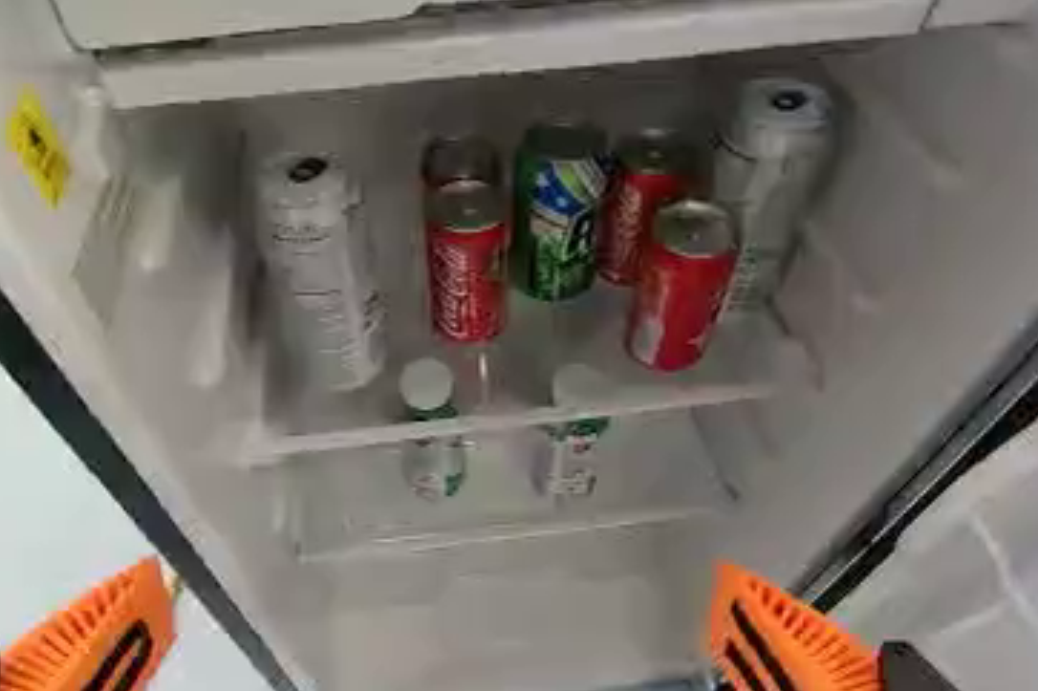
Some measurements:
Query: How much does the tall silver can at column 313, row 219 measure along its longest side (centimetres)? Leave out the unit.
Result: 15.2
Query: Tell me the actual length of the red can at column 689, row 259. In centimetres, please. Leave out the unit.
Result: 10.5
Query: Please give distance of the green can at column 563, row 176 from the yellow sticker at column 32, row 139. In centimetres, please. Leave out the unit.
Result: 30.2
